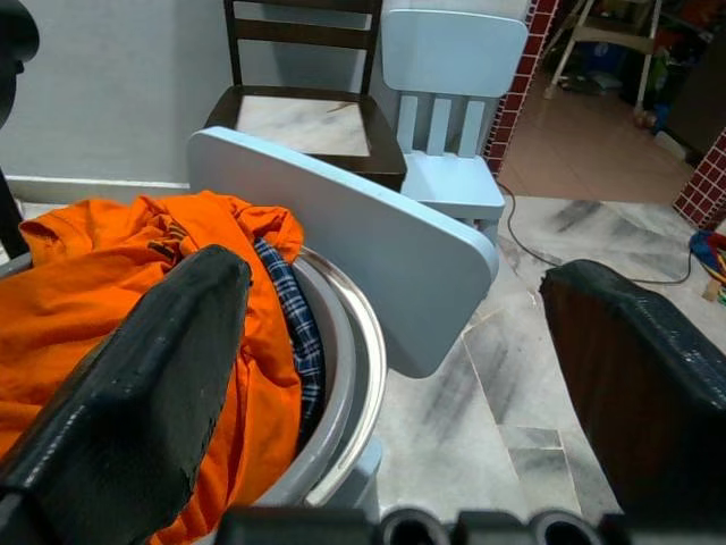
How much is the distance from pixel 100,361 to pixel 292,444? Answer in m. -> 0.355
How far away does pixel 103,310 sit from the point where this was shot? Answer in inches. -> 13.3
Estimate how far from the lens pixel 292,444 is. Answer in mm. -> 387
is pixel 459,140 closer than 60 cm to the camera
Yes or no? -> no
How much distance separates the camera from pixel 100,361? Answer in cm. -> 6.1
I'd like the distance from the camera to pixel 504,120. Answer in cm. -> 130.3
